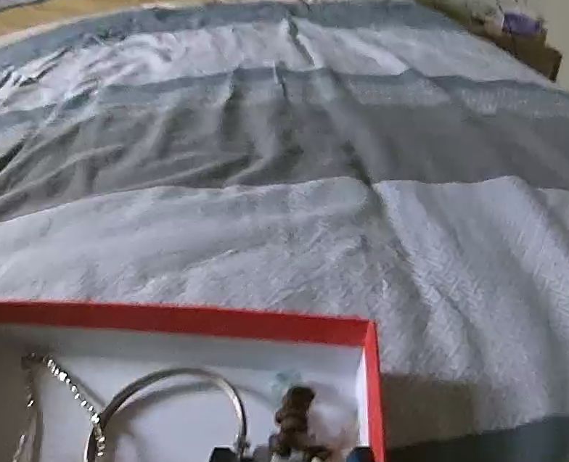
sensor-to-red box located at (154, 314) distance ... 168 mm.
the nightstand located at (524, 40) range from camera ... 1351 mm.
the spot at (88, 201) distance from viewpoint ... 289 mm.
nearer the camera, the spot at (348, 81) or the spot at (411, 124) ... The spot at (411, 124).
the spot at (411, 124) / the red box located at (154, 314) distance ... 292 mm.
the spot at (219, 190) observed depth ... 285 mm.
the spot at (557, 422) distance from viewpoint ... 152 mm.
